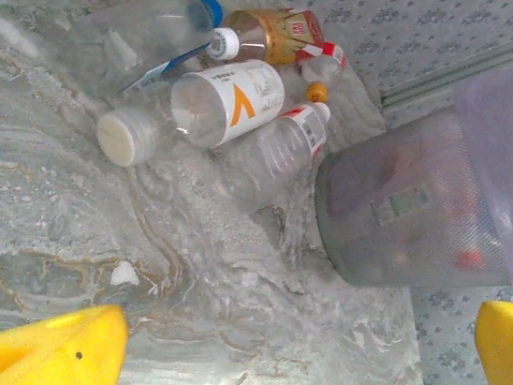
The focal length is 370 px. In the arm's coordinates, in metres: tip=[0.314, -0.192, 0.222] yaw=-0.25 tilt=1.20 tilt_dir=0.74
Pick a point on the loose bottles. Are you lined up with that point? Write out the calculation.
Loose bottles: pixel (224, 101)
Where the gripper would land if lowered straight down: (0, 343)
Error right in the picture ≈ 0.080 m
Error up in the picture ≈ 0.185 m
Picture right, in the arm's axes = (cos(yaw), sin(yaw)) = (cos(-0.25), sin(-0.25)) = (0.969, -0.247)
Picture up, in the arm's axes = (-sin(yaw), cos(yaw)) = (0.247, 0.969)
Move = error right × picture right + error up × picture up = 0.080 × (0.969, -0.247) + 0.185 × (0.247, 0.969) = (0.123, 0.160) m
Goal = tip + move = (0.314, -0.192) + (0.123, 0.160) = (0.437, -0.032) m
Distance to move = √(0.123² + 0.160²) = 0.202 m
Lined up (within 0.02 m)? 0.202 ≥ 0.02, so no
